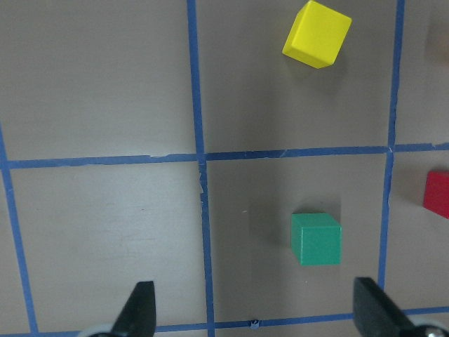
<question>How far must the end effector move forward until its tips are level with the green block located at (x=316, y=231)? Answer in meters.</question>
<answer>0.217 m.</answer>
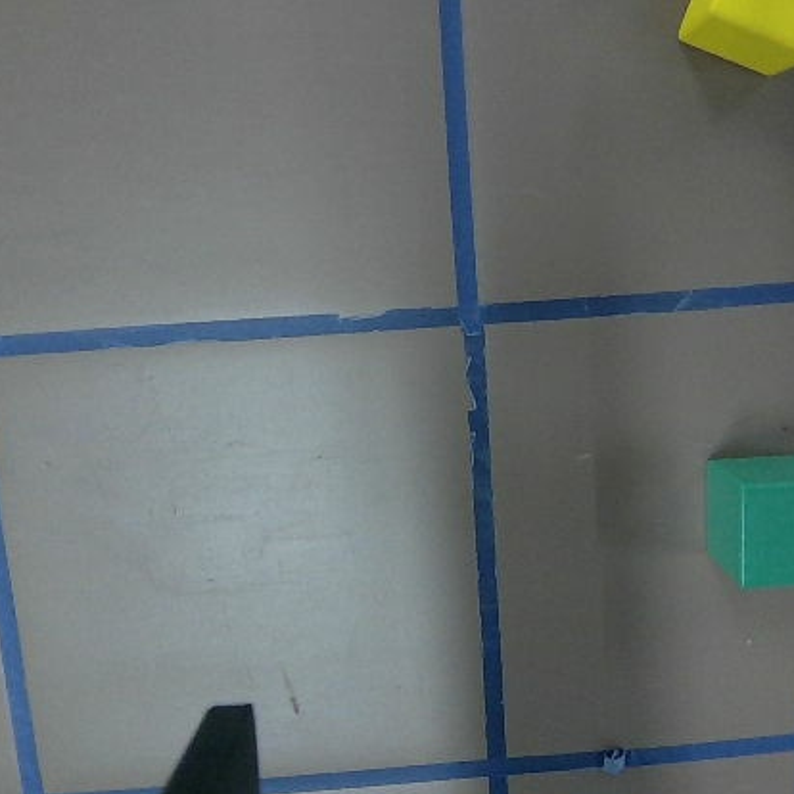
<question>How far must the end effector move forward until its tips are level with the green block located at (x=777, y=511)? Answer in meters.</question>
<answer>0.238 m.</answer>
